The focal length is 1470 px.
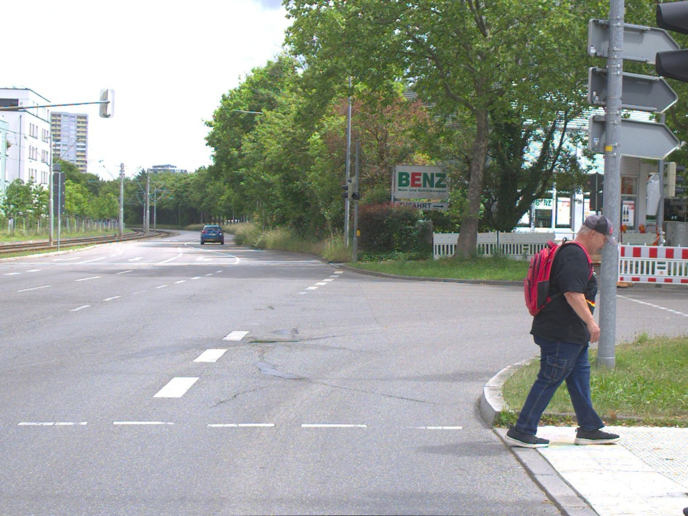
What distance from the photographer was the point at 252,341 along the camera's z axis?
734 inches

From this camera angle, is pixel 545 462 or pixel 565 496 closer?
pixel 565 496

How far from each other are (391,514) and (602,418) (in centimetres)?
243

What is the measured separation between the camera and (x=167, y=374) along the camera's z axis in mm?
14495

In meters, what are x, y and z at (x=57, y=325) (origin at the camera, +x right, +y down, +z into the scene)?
(-4.11, 0.97, 21.17)

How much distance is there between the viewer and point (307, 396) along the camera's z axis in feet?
42.7

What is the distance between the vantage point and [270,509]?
7.95 metres

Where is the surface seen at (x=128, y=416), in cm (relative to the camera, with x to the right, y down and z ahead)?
(-169, 124, 1159)

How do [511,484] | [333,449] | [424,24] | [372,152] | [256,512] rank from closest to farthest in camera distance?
[256,512] → [511,484] → [333,449] → [424,24] → [372,152]

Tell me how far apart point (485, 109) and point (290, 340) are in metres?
28.8

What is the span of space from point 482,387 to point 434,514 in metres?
5.92

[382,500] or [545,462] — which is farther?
[545,462]

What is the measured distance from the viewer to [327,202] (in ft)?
232

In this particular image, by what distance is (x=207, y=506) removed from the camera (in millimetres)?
8115

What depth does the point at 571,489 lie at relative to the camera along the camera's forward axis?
8.58m

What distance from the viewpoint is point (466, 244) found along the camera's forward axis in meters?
49.4

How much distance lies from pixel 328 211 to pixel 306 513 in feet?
205

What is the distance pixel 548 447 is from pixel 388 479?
140cm

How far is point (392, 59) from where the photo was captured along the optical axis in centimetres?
4742

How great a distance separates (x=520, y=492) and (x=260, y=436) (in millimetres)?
2655

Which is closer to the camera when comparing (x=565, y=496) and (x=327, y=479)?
(x=565, y=496)

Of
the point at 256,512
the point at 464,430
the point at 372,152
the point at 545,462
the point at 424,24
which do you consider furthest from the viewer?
the point at 372,152

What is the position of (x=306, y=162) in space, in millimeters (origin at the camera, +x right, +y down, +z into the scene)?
(-1779, -4479, 69850)
